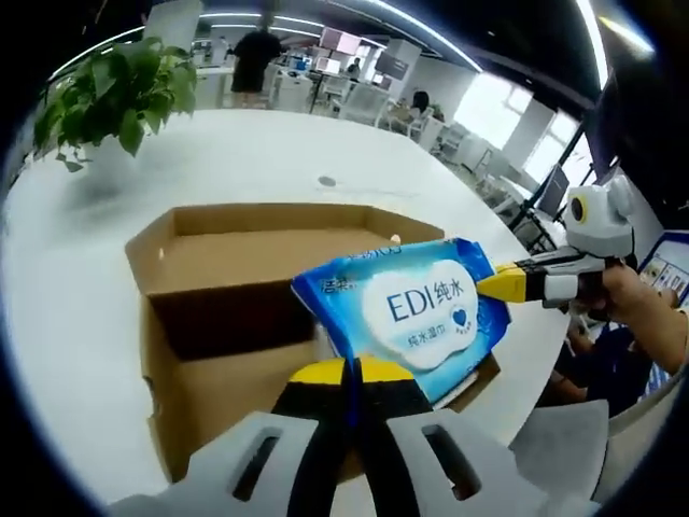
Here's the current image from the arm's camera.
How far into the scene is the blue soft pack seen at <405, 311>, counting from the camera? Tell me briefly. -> Maybe 14 centimeters.
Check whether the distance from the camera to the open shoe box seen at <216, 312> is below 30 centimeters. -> yep
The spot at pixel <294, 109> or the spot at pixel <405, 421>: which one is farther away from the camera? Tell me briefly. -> Probably the spot at pixel <294, 109>.
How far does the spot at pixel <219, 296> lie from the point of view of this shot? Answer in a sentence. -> It's roughly 15 centimeters from the lens.
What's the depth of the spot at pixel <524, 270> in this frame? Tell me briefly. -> Looks like 15 centimeters.
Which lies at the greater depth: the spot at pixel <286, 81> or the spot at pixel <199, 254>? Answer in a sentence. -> The more distant is the spot at pixel <286, 81>.
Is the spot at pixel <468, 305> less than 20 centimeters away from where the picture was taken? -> yep
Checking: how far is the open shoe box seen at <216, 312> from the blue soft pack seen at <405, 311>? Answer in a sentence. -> The distance is about 15 centimeters.
